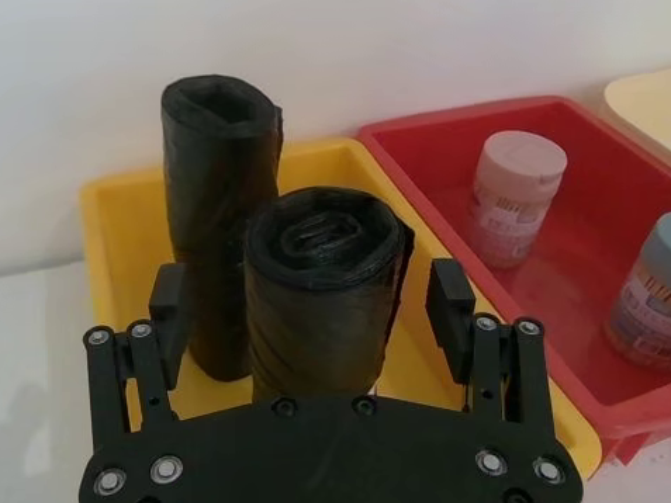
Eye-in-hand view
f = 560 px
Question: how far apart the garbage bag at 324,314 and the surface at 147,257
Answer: Approximately 228 mm

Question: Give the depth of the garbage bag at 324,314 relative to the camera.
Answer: Approximately 150 mm

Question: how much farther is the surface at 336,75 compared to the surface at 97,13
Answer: Approximately 83 mm

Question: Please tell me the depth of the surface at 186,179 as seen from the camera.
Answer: Approximately 221 mm

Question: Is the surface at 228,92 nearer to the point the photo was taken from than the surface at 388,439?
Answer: Nope

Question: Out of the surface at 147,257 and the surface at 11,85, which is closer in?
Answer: The surface at 11,85

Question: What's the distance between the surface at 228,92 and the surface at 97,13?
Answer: Approximately 115 mm

